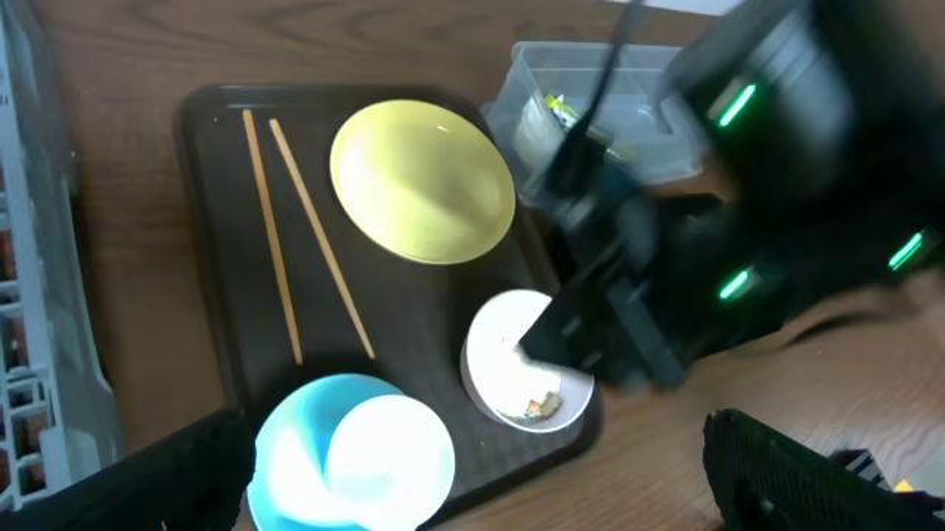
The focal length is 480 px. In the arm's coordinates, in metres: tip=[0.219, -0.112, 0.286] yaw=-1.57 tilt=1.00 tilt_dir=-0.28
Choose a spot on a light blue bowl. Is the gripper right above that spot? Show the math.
Light blue bowl: at (293, 506)
Where the gripper would land: (323, 486)
Offset right in the picture ~ -0.008 m
Offset up in the picture ~ -0.010 m
Picture right, in the arm's axes = (cos(yaw), sin(yaw)) = (cos(-1.57), sin(-1.57)) = (0.001, -1.000)
Picture up, in the arm's axes = (-sin(yaw), cos(yaw)) = (1.000, 0.001)
Move = offset right * picture right + offset up * picture up = -0.008 * (0.001, -1.000) + (-0.010) * (1.000, 0.001) = (-0.010, 0.008) m
New position = tip + move = (0.219, -0.112) + (-0.010, 0.008) = (0.209, -0.104) m
Distance to move = sqrt((-0.010)**2 + 0.008**2) = 0.013 m
Lined up (within 0.02 m)? 0.013 < 0.02, so yes
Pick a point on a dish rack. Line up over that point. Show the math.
Dish rack: at (61, 428)
Where the gripper would land: (323, 486)
Offset right in the picture ~ -0.124 m
Offset up in the picture ~ 0.019 m
Picture right, in the arm's axes = (cos(yaw), sin(yaw)) = (cos(-1.57), sin(-1.57)) = (0.001, -1.000)
Picture up, in the arm's axes = (-sin(yaw), cos(yaw)) = (1.000, 0.001)
Move = offset right * picture right + offset up * picture up = -0.124 * (0.001, -1.000) + 0.019 * (1.000, 0.001) = (0.019, 0.124) m
New position = tip + move = (0.219, -0.112) + (0.019, 0.124) = (0.238, 0.012) m
Distance to move = sqrt(0.019**2 + 0.124**2) = 0.125 m
Lined up already (within 0.02 m)? 0.125 >= 0.02, so no
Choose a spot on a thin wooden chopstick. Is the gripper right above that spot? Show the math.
Thin wooden chopstick: at (247, 112)
Where the gripper would land: (323, 486)
Offset right in the picture ~ -0.105 m
Offset up in the picture ~ 0.309 m
Picture right, in the arm's axes = (cos(yaw), sin(yaw)) = (cos(-1.57), sin(-1.57)) = (0.001, -1.000)
Picture up, in the arm's axes = (-sin(yaw), cos(yaw)) = (1.000, 0.001)
Move = offset right * picture right + offset up * picture up = -0.105 * (0.001, -1.000) + 0.309 * (1.000, 0.001) = (0.309, 0.105) m
New position = tip + move = (0.219, -0.112) + (0.309, 0.105) = (0.528, -0.007) m
Distance to move = sqrt(0.309**2 + 0.105**2) = 0.326 m
Lined up (within 0.02 m)? 0.326 >= 0.02, so no
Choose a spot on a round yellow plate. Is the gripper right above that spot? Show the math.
Round yellow plate: at (421, 177)
Where the gripper would land: (323, 486)
Offset right in the picture ~ 0.062 m
Offset up in the picture ~ 0.286 m
Picture right, in the arm's axes = (cos(yaw), sin(yaw)) = (cos(-1.57), sin(-1.57)) = (0.001, -1.000)
Picture up, in the arm's axes = (-sin(yaw), cos(yaw)) = (1.000, 0.001)
Move = offset right * picture right + offset up * picture up = 0.062 * (0.001, -1.000) + 0.286 * (1.000, 0.001) = (0.286, -0.062) m
New position = tip + move = (0.219, -0.112) + (0.286, -0.062) = (0.505, -0.174) m
Distance to move = sqrt(0.286**2 + (-0.062)**2) = 0.293 m
Lined up (within 0.02 m)? 0.293 >= 0.02, so no
